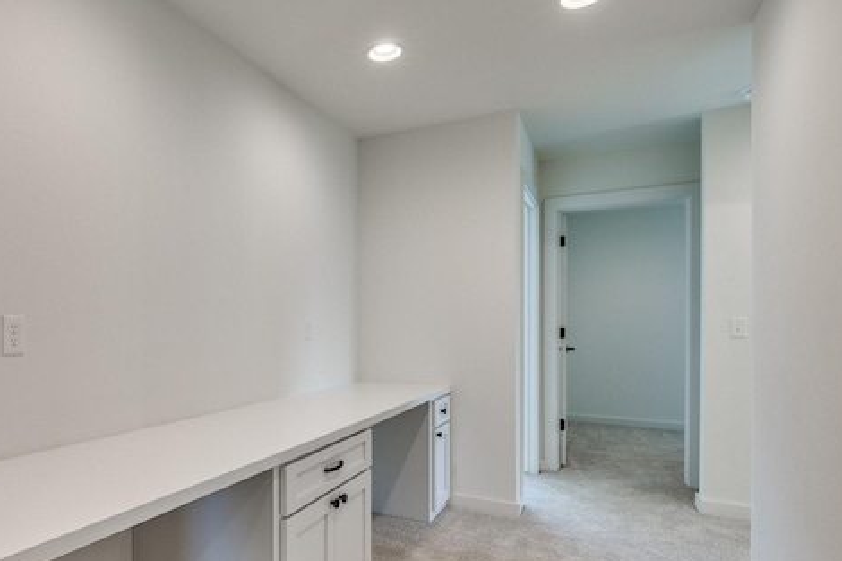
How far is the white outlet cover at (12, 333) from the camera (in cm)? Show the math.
Opposite edges: (12, 314), (12, 356)
Real span: about 12.0 cm
Apparent span = 356 - 314 = 42 px
Focal length: about 520 px
Depth = focal length * real span / apparent span = 520 * 12.0 / 42 = 148.6 cm
